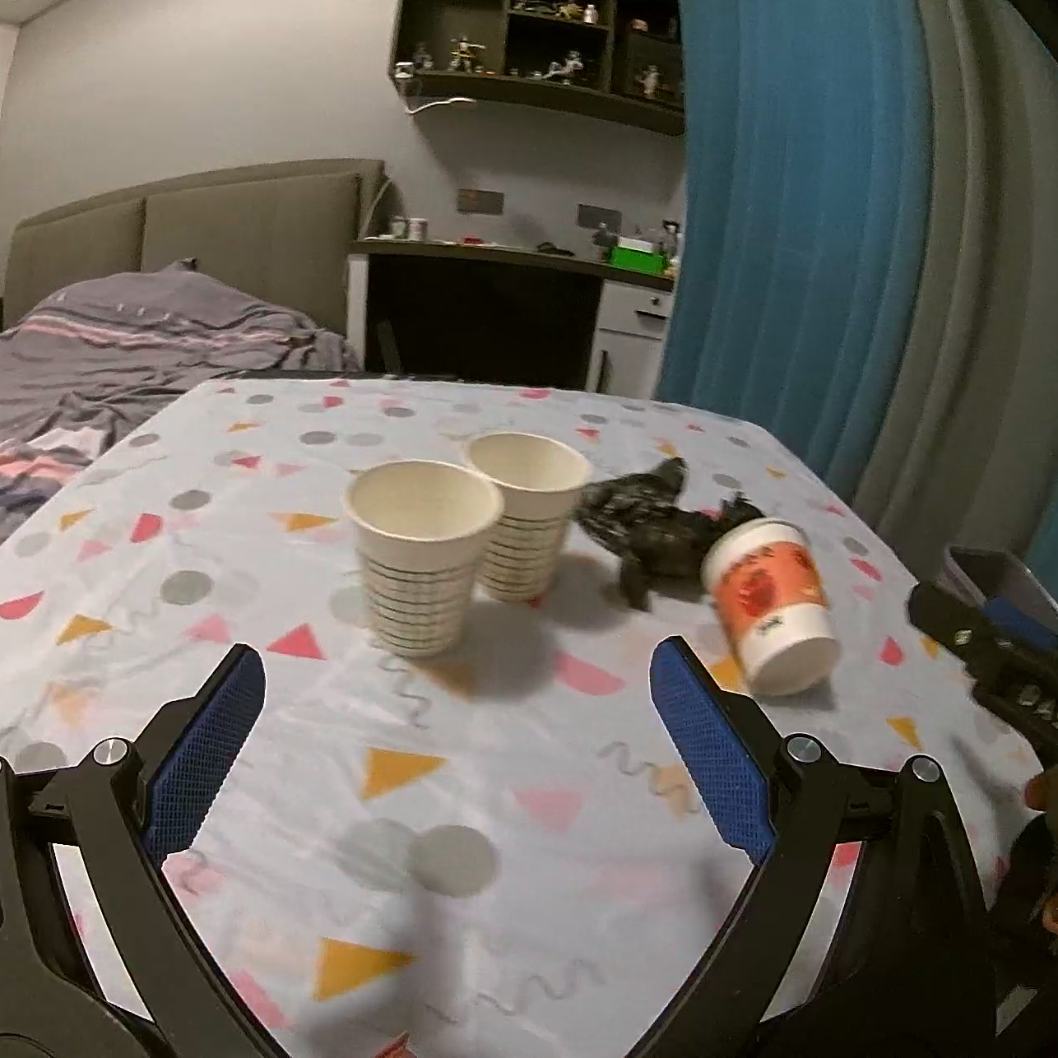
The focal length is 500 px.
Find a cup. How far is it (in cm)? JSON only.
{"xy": [424, 517], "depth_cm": 24.4}
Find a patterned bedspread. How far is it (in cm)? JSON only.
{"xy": [45, 420], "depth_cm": 67.1}
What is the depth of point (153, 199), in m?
1.39
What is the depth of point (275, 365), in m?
1.17
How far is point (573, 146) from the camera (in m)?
1.48
